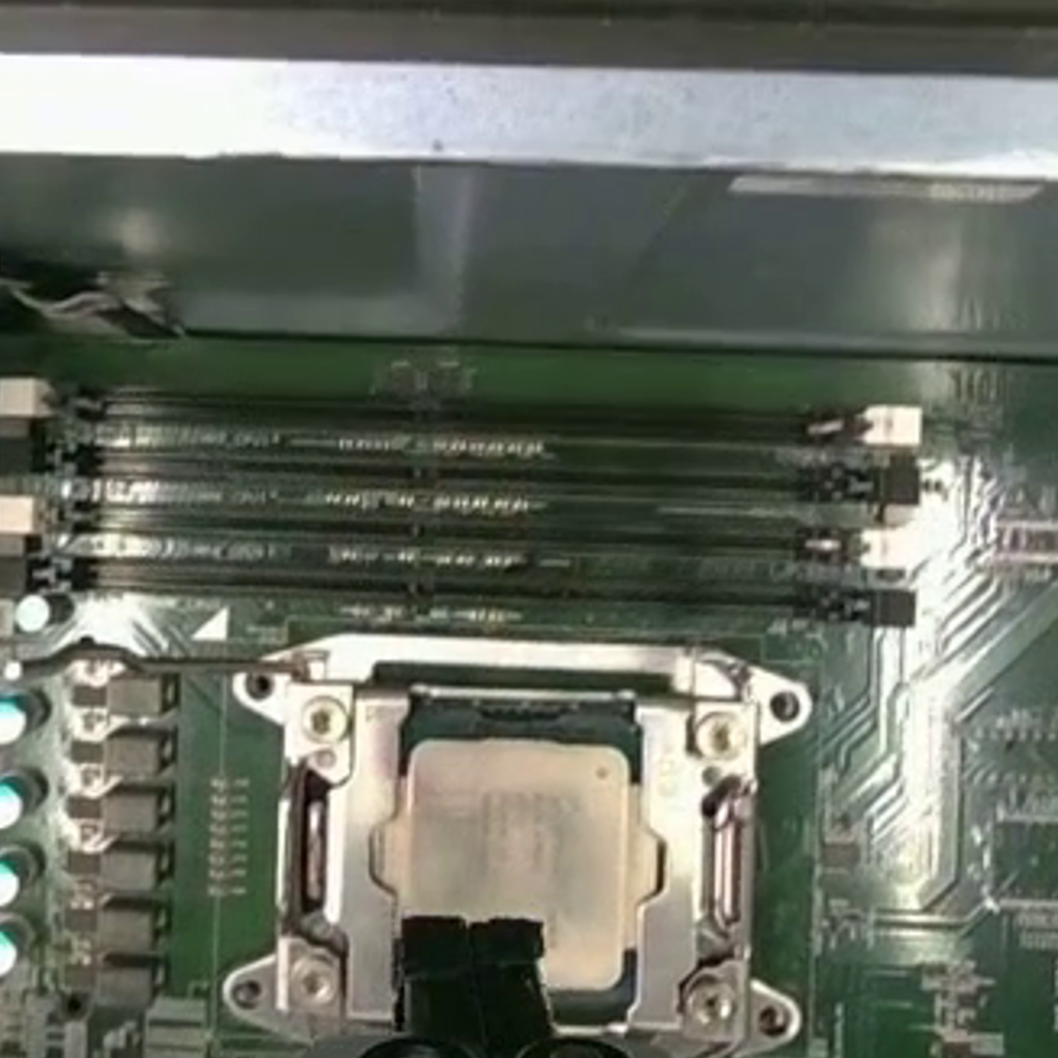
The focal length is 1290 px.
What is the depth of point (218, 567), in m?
0.233
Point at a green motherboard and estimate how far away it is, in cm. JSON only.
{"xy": [1007, 761], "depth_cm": 22.7}
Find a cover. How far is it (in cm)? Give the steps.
Location: (331, 823)
Edge pixels: (282, 833), (751, 855)
Apparent span = √((751 − 282)² + (855 − 833)²) = 470 px
Actual span ≈ 8.2 cm
Distance from the camera = focal length × actual span / apparent span = 1290 × 8.2 / 470 = 22.5 cm
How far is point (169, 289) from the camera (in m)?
0.207
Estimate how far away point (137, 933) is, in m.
0.227
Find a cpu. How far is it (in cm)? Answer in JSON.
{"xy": [506, 829], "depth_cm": 22.3}
